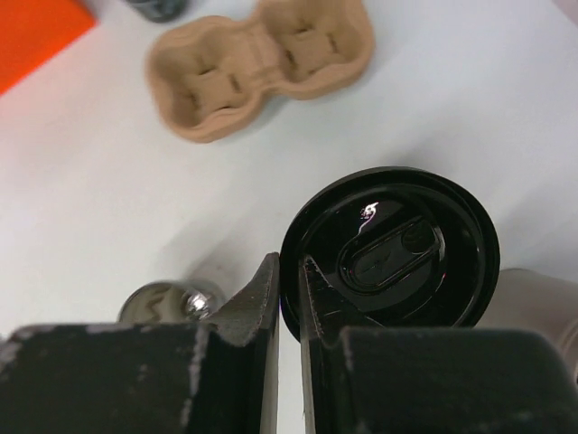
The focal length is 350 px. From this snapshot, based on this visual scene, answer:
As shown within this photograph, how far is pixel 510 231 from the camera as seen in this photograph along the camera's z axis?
0.372 m

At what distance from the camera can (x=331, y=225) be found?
0.501 ft

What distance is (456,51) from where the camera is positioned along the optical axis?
1.228 ft

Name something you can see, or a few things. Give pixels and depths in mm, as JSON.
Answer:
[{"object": "black lid", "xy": [397, 244], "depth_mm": 160}]

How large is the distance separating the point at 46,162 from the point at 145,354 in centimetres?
46.5

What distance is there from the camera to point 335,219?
152 mm

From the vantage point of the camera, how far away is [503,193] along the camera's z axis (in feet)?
1.221

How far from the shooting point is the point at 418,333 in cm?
3.4

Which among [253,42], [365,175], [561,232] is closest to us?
[365,175]

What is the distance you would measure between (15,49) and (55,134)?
0.299 ft

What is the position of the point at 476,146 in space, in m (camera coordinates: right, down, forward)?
(0.195, -0.077, 0.374)

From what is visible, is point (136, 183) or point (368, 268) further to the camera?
point (136, 183)

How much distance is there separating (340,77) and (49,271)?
38.6 cm

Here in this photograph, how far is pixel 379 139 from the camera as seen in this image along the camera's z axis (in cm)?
38.0

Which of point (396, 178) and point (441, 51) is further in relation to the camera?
point (441, 51)

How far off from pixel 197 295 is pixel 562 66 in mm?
435

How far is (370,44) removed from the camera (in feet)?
1.044

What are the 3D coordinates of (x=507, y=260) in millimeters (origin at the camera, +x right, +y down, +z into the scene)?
(228, 44, 372)
